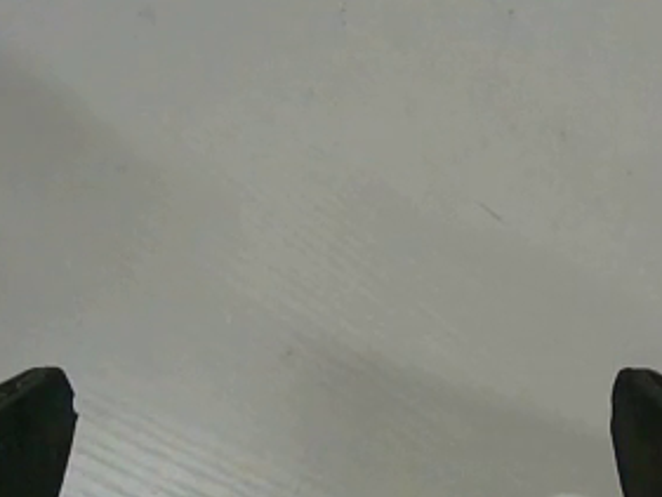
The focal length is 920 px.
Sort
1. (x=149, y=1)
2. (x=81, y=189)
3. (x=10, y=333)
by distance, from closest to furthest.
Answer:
(x=10, y=333), (x=81, y=189), (x=149, y=1)

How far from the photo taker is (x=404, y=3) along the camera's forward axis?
0.365 m

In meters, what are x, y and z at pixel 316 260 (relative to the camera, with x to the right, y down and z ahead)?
(-0.004, 0.004, 0.305)

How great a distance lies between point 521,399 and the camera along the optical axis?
1.114 feet

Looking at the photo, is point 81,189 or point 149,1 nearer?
point 81,189

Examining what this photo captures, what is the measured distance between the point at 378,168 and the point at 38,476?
0.214 m

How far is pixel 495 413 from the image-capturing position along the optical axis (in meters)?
0.330

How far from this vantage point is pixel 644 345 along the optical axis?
15.33 inches

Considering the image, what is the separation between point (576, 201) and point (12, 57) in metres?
0.232

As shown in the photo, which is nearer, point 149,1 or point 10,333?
point 10,333

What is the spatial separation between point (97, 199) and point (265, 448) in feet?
0.287

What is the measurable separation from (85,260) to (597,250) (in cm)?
22.3

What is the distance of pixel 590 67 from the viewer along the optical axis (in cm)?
42.4

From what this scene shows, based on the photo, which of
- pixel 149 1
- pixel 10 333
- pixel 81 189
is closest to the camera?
pixel 10 333

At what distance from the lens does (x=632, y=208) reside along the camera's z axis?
0.412 meters

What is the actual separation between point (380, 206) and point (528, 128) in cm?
9.5

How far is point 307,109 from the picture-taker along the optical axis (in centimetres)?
32.2

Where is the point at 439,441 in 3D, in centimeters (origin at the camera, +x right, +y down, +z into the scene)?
(3.7, 6.6, 31.1)

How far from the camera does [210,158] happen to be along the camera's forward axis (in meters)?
0.293

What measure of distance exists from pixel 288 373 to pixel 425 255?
75 millimetres

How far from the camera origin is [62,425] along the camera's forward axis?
14.7cm

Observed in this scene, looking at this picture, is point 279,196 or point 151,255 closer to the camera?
point 151,255

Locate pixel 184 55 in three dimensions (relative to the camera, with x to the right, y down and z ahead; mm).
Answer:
(-46, -61, 299)
